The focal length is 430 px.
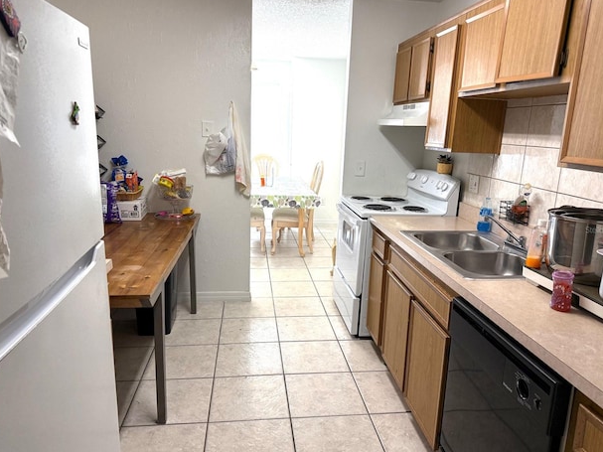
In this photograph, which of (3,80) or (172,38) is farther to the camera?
(172,38)

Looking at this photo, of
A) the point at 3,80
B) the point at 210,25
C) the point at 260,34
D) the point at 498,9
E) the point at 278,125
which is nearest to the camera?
the point at 3,80

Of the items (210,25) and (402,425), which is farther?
(210,25)

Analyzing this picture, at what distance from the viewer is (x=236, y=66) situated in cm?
305

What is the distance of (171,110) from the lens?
3.09 metres

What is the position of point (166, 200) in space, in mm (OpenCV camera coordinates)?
(-984, -188, 3141)

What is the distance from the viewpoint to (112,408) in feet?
4.07

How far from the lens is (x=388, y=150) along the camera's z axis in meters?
3.26

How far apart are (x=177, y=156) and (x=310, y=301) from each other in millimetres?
1542

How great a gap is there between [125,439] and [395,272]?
1.51m

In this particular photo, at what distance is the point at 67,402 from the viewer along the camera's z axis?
861mm

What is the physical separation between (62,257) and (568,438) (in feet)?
4.00

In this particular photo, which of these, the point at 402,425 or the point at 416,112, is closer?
the point at 402,425

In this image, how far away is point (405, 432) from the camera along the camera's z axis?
2.01m

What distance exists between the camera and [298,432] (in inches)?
78.7

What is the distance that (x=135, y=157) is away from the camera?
313 cm

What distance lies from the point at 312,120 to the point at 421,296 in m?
4.49

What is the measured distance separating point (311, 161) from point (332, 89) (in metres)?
1.02

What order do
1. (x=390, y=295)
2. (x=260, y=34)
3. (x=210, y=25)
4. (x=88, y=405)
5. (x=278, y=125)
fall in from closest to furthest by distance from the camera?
1. (x=88, y=405)
2. (x=390, y=295)
3. (x=210, y=25)
4. (x=260, y=34)
5. (x=278, y=125)

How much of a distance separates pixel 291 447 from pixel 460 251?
3.86 feet

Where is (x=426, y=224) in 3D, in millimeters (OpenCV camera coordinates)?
(734, -11, 2514)

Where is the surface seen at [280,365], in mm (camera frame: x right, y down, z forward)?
(-124, 832, 2563)

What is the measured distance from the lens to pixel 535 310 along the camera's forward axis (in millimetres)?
1318
